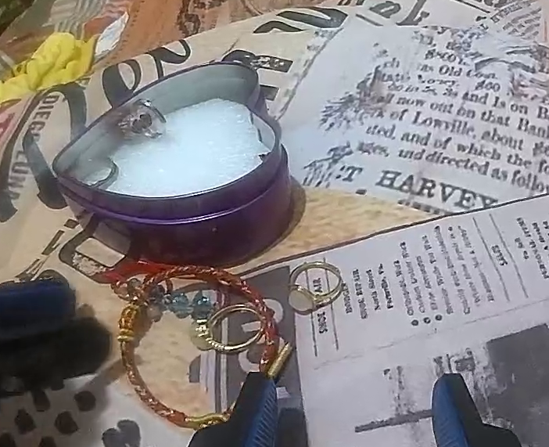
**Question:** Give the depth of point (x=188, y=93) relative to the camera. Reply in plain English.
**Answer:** The depth is 9.1 inches.

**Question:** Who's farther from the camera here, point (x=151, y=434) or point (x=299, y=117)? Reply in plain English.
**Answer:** I think point (x=299, y=117).

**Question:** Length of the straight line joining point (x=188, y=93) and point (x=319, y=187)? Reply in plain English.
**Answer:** They're about 3.4 inches apart.

